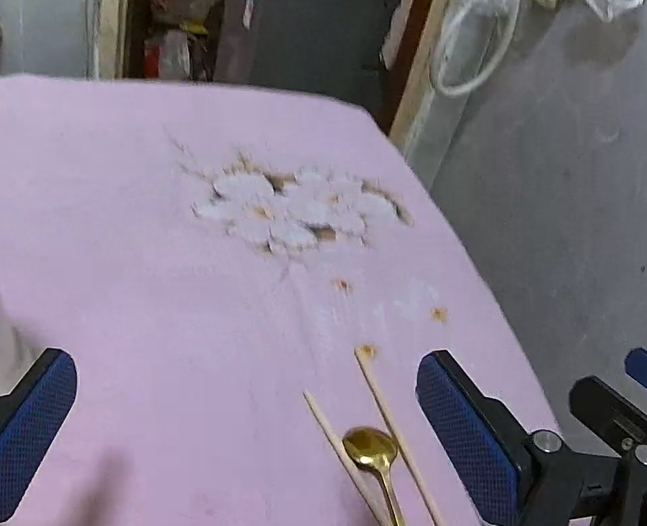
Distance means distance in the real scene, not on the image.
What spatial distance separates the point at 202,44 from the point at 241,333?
169.8cm

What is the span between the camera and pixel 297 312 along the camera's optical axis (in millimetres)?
250

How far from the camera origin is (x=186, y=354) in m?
0.207

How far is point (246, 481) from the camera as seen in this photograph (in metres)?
0.166

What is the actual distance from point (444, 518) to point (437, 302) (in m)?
0.155

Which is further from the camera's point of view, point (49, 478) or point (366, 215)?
point (366, 215)

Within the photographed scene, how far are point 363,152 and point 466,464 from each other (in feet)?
1.279

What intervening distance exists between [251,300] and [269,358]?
42 millimetres

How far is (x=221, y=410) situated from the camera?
189mm

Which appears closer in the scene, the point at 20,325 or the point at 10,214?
the point at 20,325

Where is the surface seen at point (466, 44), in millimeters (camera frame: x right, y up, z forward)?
(344, 477, 809)

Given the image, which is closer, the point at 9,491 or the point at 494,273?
the point at 9,491

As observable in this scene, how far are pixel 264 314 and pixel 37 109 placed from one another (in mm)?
323

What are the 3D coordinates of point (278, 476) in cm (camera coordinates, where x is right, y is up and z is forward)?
(-1.7, -9.8, 17.3)

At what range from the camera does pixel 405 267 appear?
0.314m

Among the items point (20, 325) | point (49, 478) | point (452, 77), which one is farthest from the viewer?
point (452, 77)

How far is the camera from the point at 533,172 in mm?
758

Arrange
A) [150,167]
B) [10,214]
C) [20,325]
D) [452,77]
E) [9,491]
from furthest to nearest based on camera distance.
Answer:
1. [452,77]
2. [150,167]
3. [10,214]
4. [20,325]
5. [9,491]

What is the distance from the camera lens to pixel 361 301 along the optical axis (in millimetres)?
272

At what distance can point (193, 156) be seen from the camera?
35.2 centimetres

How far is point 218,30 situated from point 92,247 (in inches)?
60.55

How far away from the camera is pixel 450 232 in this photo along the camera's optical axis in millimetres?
379

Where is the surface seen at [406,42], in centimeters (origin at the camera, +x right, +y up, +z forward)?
(22.8, 53.8, 92.1)
